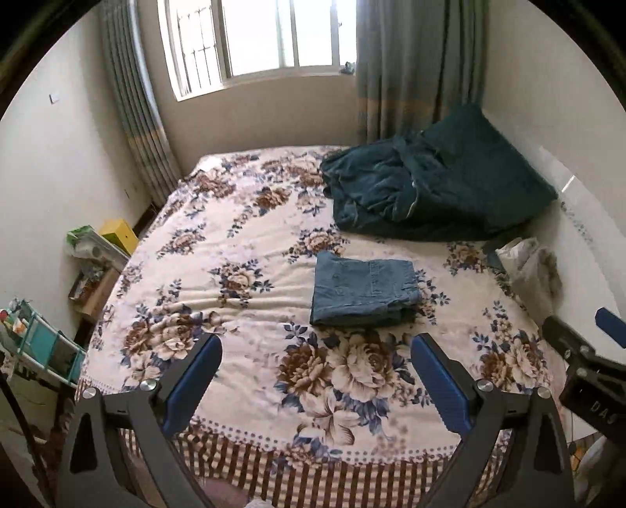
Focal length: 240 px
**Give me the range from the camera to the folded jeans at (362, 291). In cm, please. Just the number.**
63.6

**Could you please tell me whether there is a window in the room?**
Yes, there is.

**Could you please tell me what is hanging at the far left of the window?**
It is a long grey curtain with a patterned band.

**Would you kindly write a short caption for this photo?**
Robot grippers over a floral bedspread

